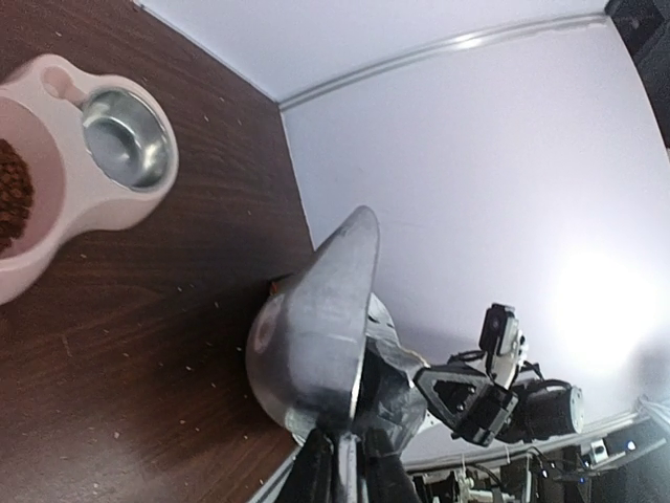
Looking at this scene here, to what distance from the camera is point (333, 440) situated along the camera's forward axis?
81 millimetres

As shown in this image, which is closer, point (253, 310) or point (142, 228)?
point (142, 228)

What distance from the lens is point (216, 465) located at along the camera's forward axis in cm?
33.6

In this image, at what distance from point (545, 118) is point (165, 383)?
2.960 feet

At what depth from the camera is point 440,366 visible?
333 mm

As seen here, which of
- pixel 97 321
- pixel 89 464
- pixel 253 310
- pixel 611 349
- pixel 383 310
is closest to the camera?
pixel 89 464

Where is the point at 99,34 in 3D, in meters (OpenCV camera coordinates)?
(-0.300, -0.280, 0.299)

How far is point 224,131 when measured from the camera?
0.550 meters

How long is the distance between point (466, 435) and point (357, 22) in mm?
750

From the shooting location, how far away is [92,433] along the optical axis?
0.216 metres

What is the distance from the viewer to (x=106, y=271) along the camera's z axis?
28.1 cm

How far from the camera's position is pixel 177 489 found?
27.4 centimetres

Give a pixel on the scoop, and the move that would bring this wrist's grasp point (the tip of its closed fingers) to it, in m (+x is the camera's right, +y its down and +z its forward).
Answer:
(319, 335), offset (-0.008, -0.033, 0.000)

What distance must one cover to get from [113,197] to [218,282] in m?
0.214

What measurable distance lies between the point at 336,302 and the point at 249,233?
487 millimetres

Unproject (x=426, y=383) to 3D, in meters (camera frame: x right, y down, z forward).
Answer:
(0.079, 0.115, 0.318)

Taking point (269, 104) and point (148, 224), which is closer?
point (148, 224)

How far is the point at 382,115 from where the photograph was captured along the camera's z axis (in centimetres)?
82.2
